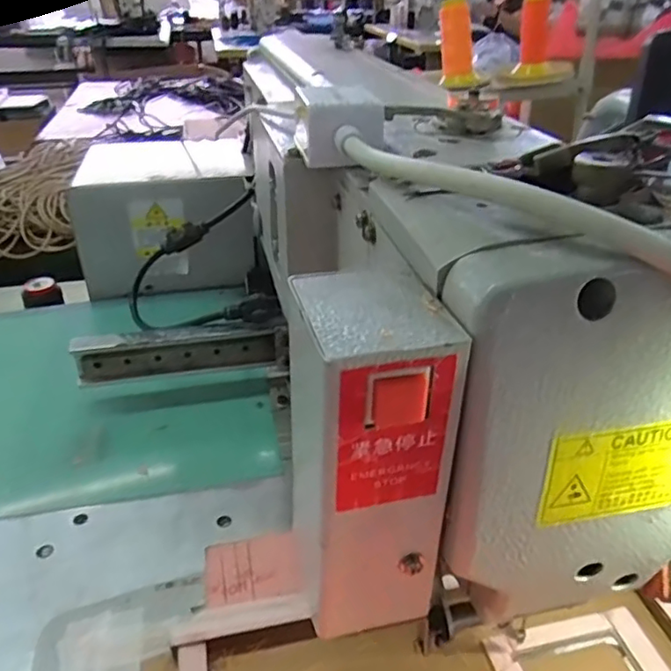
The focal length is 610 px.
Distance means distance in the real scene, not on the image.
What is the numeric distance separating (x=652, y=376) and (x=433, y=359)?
0.075 meters

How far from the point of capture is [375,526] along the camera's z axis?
0.204 metres

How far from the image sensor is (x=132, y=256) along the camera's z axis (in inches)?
26.53

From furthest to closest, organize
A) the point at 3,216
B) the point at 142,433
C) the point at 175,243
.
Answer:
the point at 3,216 > the point at 175,243 > the point at 142,433

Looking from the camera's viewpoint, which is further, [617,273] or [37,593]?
[37,593]

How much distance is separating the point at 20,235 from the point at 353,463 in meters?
0.935

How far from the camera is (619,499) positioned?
8.21 inches

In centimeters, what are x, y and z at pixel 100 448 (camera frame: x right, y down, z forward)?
(-18.7, 9.1, 48.5)

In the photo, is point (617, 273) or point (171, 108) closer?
point (617, 273)

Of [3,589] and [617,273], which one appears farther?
[3,589]

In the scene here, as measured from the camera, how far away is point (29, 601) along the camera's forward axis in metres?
0.365

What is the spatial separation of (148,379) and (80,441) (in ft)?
0.246

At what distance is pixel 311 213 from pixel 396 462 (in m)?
0.167

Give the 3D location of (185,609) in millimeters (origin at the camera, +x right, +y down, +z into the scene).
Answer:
(-89, 162, 360)

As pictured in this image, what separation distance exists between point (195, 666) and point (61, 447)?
23.1 cm

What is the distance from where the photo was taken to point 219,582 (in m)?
0.372

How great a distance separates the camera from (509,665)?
33.3 cm

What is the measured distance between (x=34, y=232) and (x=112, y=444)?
0.606 metres

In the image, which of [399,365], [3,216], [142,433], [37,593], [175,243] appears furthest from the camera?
[3,216]

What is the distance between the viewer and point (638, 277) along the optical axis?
17.5 centimetres

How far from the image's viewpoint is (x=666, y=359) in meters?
0.187

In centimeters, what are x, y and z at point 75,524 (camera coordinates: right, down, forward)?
(-17.8, 12.9, 41.6)

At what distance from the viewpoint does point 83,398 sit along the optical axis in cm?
51.2
